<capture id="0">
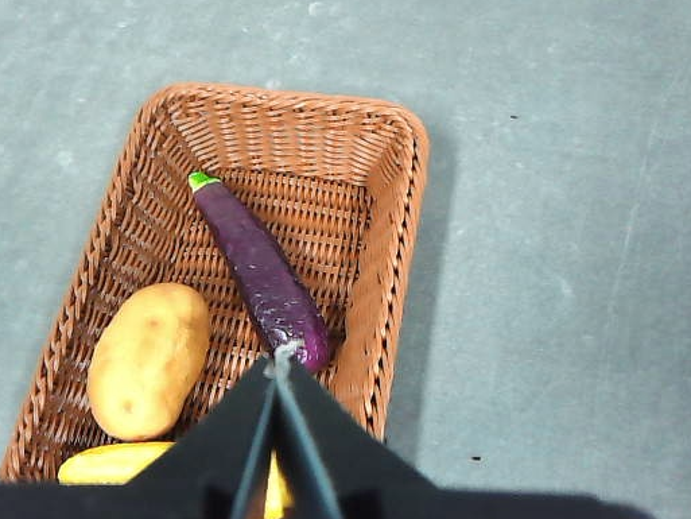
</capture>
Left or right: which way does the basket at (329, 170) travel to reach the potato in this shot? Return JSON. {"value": "left"}
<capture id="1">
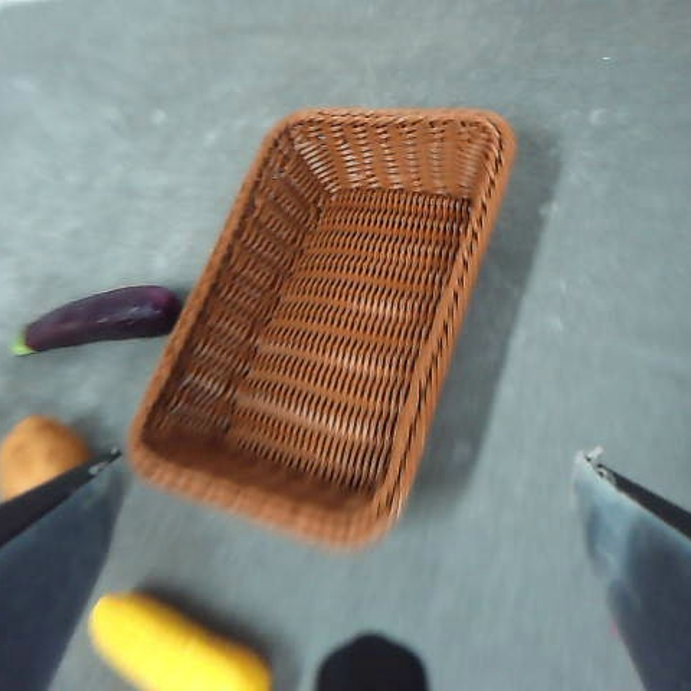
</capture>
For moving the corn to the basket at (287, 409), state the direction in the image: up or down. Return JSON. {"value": "up"}
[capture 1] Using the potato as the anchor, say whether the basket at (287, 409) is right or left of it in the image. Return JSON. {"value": "right"}
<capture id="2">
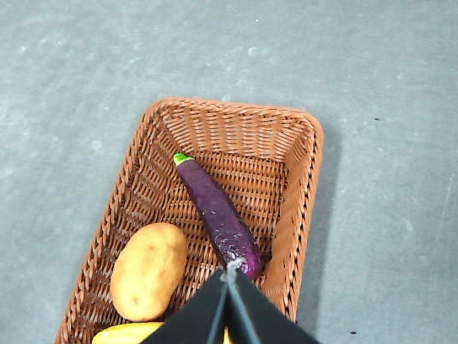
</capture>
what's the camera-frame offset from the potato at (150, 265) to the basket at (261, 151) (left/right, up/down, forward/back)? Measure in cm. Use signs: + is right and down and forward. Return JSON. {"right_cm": 10.3, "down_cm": -11.2, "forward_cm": 9.6}
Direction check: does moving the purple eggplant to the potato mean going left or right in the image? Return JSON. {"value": "left"}
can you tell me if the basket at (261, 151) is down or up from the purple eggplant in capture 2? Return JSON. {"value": "up"}
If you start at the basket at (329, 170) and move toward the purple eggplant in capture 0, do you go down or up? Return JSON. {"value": "down"}
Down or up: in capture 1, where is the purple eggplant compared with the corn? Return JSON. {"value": "up"}
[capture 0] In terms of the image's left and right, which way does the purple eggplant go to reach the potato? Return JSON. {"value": "left"}
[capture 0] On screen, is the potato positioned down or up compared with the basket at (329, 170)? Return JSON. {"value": "down"}
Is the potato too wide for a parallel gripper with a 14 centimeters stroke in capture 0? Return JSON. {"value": false}
